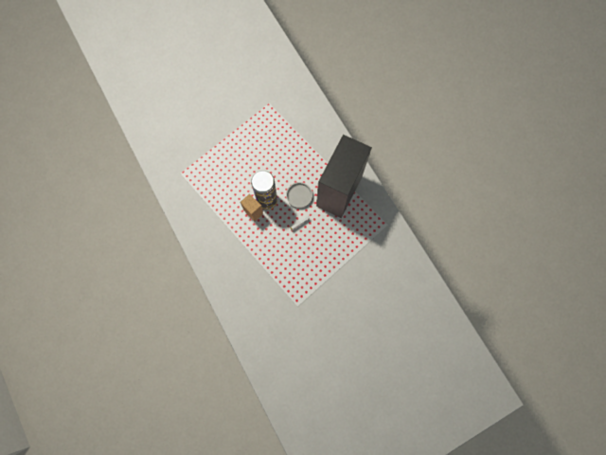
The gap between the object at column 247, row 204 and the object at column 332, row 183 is 13 cm.
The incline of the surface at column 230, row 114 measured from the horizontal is 0°.
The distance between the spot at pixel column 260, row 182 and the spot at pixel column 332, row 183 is 16 cm.
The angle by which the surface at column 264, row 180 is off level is 0°.
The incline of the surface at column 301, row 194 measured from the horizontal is 0°.
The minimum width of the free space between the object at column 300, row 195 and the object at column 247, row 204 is 7 cm.
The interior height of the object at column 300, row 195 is 1 cm.
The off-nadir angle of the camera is 15°.
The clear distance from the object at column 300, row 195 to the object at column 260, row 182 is 2 cm.
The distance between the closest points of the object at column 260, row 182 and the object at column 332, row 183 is 10 cm.
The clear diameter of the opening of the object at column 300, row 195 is 6 cm.
